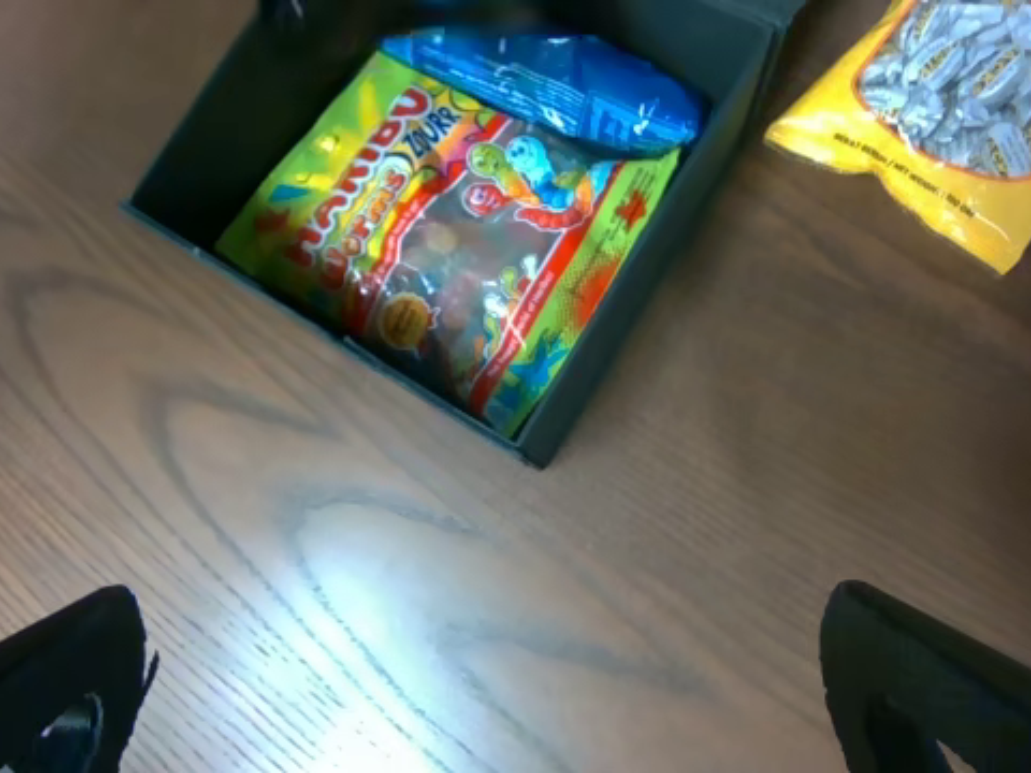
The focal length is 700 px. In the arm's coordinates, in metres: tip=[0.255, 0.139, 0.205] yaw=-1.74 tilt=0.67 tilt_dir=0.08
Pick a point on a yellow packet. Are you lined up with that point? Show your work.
Yellow packet: pixel (963, 104)
Where the gripper would land if lowered straight down: (568, 568)
Error right in the image ~ 0.166 m
Error up in the image ~ 0.187 m
Image right, in the arm's axes = (cos(yaw), sin(yaw)) = (cos(-1.74), sin(-1.74)) = (-0.168, -0.986)
Image up, in the arm's axes = (-sin(yaw), cos(yaw)) = (0.986, -0.168)
Move = error right * image right + error up * image up = 0.166 * (-0.168, -0.986) + 0.187 * (0.986, -0.168) = (0.156, -0.195) m
New position = tip + move = (0.255, 0.139) + (0.156, -0.195) = (0.411, -0.056) m
Distance to move = sqrt(0.156**2 + (-0.195)**2) = 0.250 m
Lined up (within 0.02 m)? 0.250 >= 0.02, so no
